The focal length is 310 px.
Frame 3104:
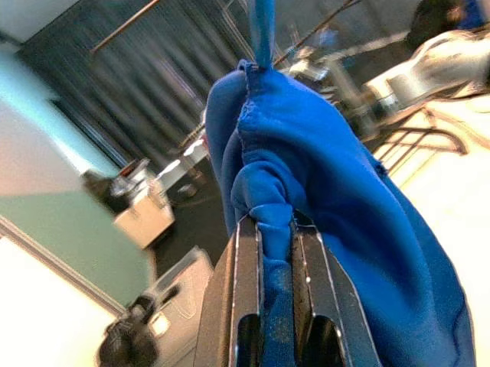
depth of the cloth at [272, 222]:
0.090 m
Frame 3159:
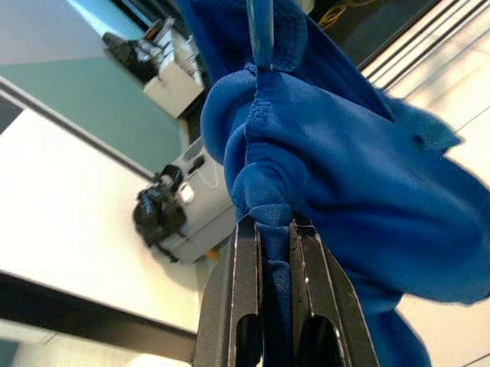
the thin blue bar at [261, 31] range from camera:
0.112 m
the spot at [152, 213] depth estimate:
1.095 m
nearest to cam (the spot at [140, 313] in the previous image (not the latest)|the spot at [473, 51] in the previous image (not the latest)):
The spot at [473, 51] in the previous image (not the latest)
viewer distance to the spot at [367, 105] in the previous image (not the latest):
0.394 m
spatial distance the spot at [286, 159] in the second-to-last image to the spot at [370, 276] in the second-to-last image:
0.050 m
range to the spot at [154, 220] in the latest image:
1.091 m
